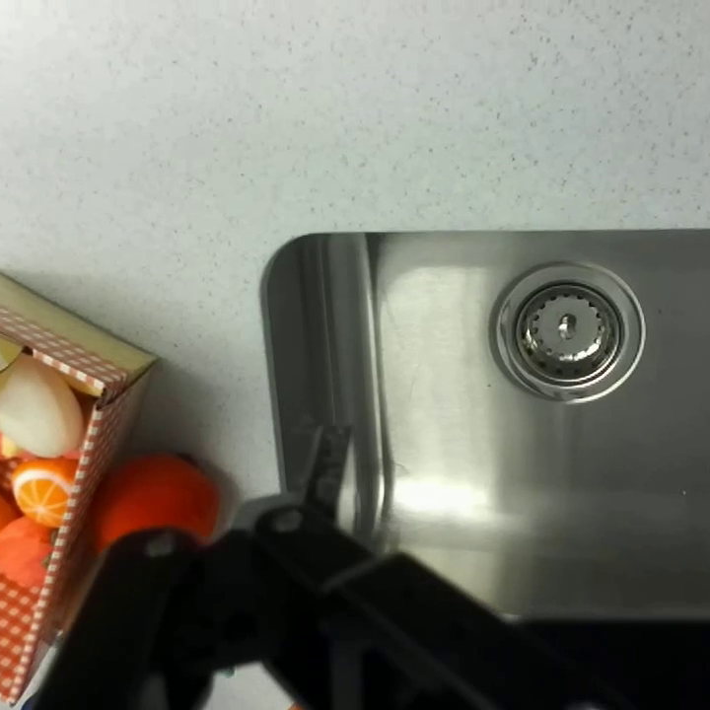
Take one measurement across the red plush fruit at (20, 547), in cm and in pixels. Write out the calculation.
Real span ~ 4.5 cm
Edges: (12, 580), (29, 518)
Apparent span = sqrt((29 - 12)**2 + (580 - 518)**2) = 64 px
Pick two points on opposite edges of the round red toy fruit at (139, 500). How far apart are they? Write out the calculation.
Real span ~ 7.7 cm
Edges: (93, 506), (217, 492)
Apparent span = sqrt((217 - 93)**2 + (506 - 492)**2) = 125 px
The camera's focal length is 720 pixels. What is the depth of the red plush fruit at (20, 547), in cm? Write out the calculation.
Depth = focal length * real span / apparent span = 720 * 4.5 / 64 = 50.6 cm
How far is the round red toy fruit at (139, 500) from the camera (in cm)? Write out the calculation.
Depth = focal length * real span / apparent span = 720 * 7.7 / 125 = 44.4 cm
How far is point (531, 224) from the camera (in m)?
0.413
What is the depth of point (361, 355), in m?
0.606
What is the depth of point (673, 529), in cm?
60.3
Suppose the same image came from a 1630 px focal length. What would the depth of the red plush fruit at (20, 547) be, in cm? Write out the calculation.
Depth = focal length * real span / apparent span = 1630 * 4.5 / 64 = 114.6 cm
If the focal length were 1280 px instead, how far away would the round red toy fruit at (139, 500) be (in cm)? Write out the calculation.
Depth = focal length * real span / apparent span = 1280 * 7.7 / 125 = 78.8 cm
